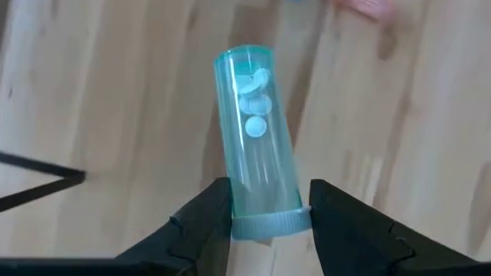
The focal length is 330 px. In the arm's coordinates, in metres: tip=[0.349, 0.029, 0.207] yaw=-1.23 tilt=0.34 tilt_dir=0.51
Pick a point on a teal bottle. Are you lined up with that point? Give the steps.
Teal bottle: pixel (254, 135)
Spot straight below the gripper: (276, 195)
Offset right in the picture ≈ -0.007 m
Offset up in the picture ≈ 0.019 m
Picture right, in the arm's axes = (cos(yaw), sin(yaw)) = (cos(-1.23), sin(-1.23)) = (0.334, -0.942)
Picture up, in the arm's axes = (-sin(yaw), cos(yaw)) = (0.942, 0.334)
Move = offset right × picture right + offset up × picture up = -0.007 × (0.334, -0.942) + 0.019 × (0.942, 0.334) = (0.016, 0.013) m
Goal = tip + move = (0.349, 0.029) + (0.016, 0.013) = (0.365, 0.042) m
Distance to move = √(0.016² + 0.013²) = 0.021 m
Lined up (within 0.02 m)? 0.021 ≥ 0.02, so no
